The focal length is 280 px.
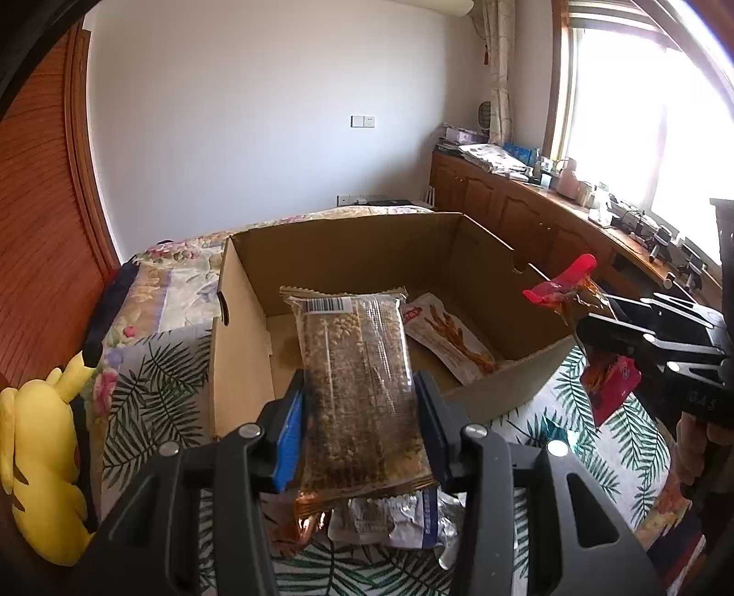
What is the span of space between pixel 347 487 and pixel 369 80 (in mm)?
2093

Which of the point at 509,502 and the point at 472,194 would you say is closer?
the point at 509,502

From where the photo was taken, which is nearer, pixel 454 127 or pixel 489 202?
pixel 489 202

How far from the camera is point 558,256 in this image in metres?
1.160

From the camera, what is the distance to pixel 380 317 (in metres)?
0.121

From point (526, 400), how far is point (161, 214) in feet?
7.172

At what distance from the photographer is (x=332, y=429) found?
95mm

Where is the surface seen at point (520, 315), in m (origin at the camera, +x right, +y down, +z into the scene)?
(0.178, 0.013, 0.286)

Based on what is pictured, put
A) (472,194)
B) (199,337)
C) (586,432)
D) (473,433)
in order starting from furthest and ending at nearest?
(472,194)
(199,337)
(586,432)
(473,433)

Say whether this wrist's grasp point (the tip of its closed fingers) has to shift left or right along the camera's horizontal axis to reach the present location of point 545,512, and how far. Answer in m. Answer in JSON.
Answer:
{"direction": "right", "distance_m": 0.046}

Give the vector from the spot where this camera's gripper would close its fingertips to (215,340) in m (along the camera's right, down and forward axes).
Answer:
(-0.097, -0.011, 0.034)

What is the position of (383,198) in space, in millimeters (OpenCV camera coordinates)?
(150, -833, 2110)

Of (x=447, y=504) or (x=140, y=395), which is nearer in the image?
(x=447, y=504)

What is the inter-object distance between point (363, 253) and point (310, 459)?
28.5 cm

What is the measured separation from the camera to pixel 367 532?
6.34 inches

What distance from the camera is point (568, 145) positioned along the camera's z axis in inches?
50.25

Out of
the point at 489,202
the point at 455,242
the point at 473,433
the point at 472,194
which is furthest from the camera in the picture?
the point at 472,194

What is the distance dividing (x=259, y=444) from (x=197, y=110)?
1.982m

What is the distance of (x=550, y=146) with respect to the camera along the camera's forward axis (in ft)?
4.305

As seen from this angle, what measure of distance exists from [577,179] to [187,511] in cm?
181.1

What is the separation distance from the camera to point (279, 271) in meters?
0.325

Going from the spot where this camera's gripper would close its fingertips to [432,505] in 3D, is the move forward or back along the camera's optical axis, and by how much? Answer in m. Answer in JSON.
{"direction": "forward", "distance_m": 0.045}

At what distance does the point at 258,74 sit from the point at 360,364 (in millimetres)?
1941

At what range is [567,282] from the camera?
0.500 ft

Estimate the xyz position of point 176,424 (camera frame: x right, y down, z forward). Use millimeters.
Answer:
(-195, 125, 225)

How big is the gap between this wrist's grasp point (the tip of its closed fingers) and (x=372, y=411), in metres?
0.031

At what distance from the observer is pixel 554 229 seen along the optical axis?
114.3 centimetres
